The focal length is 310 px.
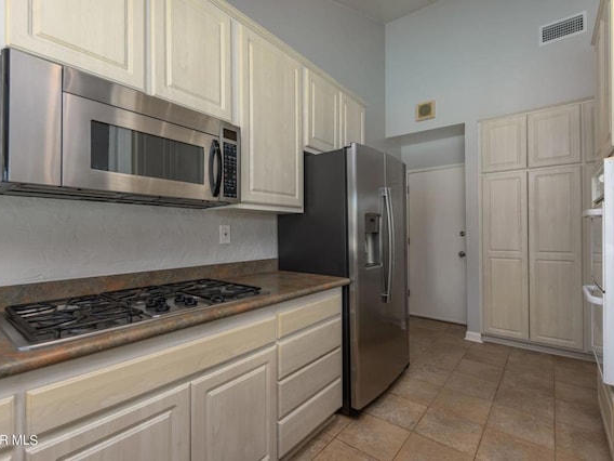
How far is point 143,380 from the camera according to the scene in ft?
3.32

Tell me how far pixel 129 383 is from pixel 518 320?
3.42 m

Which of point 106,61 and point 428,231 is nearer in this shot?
point 106,61

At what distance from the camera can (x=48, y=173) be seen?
104 cm

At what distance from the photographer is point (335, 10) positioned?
3310mm

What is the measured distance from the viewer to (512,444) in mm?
1749

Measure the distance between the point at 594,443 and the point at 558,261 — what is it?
167 centimetres

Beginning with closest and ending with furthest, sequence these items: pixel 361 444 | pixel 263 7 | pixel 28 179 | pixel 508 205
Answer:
pixel 28 179 → pixel 361 444 → pixel 263 7 → pixel 508 205

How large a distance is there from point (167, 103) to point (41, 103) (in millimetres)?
447

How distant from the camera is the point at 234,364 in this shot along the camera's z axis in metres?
1.31

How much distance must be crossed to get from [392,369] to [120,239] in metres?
2.00

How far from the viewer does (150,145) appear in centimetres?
132

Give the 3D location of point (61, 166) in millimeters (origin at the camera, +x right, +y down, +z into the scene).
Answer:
(-832, -217, 1060)

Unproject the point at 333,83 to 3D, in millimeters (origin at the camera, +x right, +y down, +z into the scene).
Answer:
(204, -1127, 2417)

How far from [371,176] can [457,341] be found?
7.60 feet

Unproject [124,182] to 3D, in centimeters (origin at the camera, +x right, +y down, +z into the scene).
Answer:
(-71, -19, 123)

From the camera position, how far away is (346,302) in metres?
1.98

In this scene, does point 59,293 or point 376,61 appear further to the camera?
point 376,61

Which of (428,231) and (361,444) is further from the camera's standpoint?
(428,231)

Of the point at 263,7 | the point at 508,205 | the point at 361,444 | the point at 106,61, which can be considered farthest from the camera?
the point at 508,205

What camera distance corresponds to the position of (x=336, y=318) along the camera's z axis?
1929mm

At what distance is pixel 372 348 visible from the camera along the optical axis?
209 centimetres

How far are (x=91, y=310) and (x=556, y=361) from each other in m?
3.57
